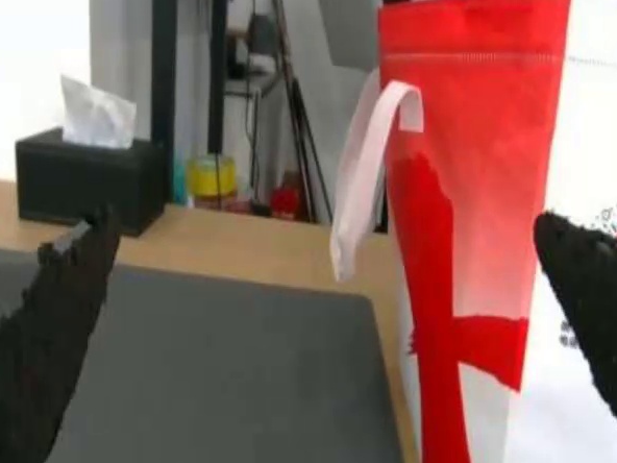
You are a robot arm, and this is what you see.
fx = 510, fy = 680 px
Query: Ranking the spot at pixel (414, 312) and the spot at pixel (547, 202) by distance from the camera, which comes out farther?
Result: spot at pixel (414, 312)
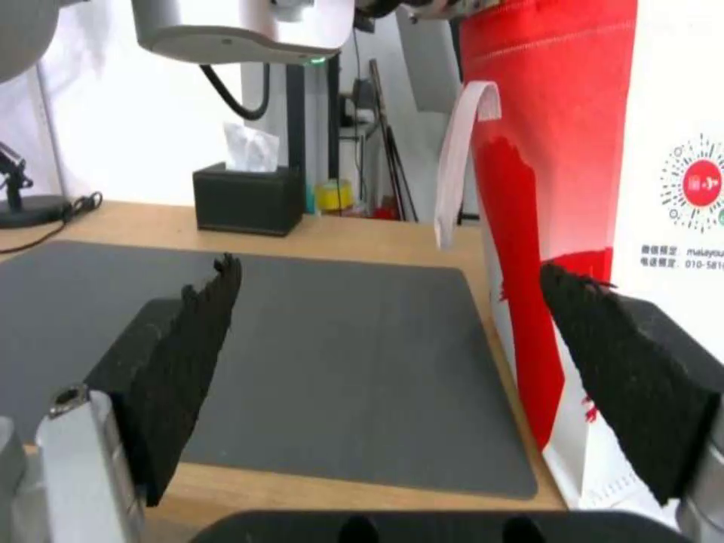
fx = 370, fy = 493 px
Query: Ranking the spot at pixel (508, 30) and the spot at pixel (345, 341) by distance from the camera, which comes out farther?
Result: spot at pixel (345, 341)
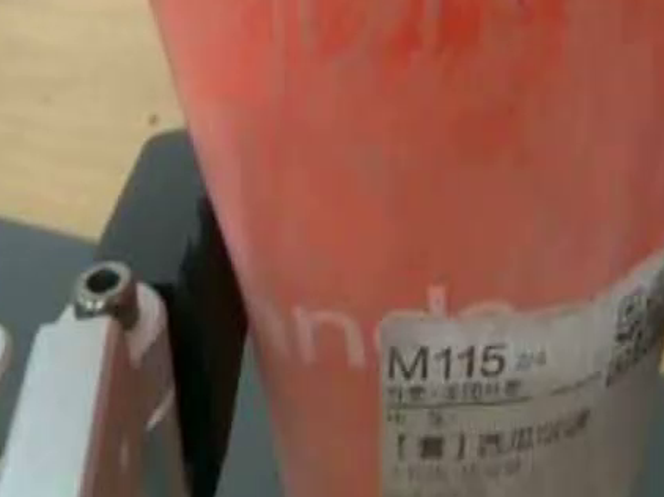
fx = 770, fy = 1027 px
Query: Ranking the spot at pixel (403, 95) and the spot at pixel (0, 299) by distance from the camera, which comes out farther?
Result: spot at pixel (0, 299)
